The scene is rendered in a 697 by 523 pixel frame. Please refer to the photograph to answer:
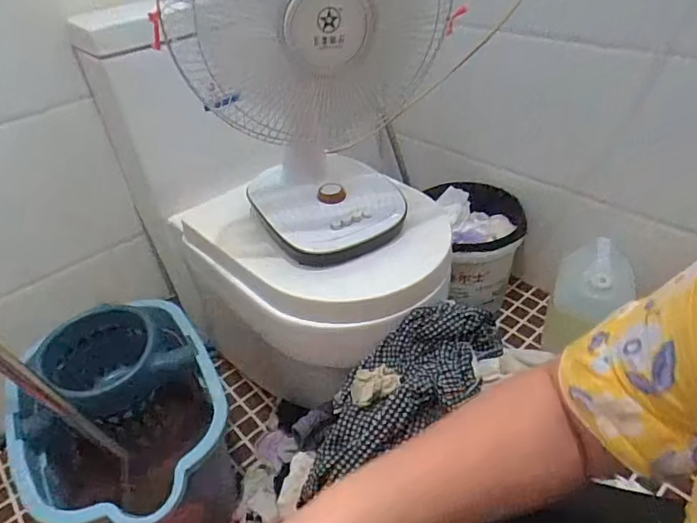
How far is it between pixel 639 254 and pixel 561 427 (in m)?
0.78

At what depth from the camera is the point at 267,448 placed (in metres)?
0.97

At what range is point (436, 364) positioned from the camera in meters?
0.67

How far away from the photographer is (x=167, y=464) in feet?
2.82

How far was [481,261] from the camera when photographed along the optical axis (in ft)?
3.53

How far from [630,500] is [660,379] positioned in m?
0.17

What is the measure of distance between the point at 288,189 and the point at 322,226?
0.10 meters

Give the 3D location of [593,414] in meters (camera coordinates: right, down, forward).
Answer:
(0.162, 0.101, 0.329)

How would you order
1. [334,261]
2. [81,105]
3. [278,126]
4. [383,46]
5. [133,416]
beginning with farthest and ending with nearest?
[81,105]
[133,416]
[334,261]
[278,126]
[383,46]

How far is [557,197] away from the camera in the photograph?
1.05 m

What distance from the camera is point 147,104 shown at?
919mm

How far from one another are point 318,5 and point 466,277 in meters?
0.74

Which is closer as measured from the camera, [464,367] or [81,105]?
[464,367]

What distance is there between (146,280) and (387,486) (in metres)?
0.93

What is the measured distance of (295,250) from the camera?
706mm

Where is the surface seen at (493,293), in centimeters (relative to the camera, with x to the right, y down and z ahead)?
(33.5, 7.5, 115.7)

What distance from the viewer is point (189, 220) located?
33.88 inches

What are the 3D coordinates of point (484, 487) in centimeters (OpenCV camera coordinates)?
(9.1, 15.2, 33.6)

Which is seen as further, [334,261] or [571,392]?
[334,261]

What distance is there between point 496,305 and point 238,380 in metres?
0.64

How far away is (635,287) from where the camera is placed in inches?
39.22

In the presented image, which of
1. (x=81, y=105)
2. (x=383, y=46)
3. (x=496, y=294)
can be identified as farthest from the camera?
(x=496, y=294)

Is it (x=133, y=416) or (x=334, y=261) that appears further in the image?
(x=133, y=416)
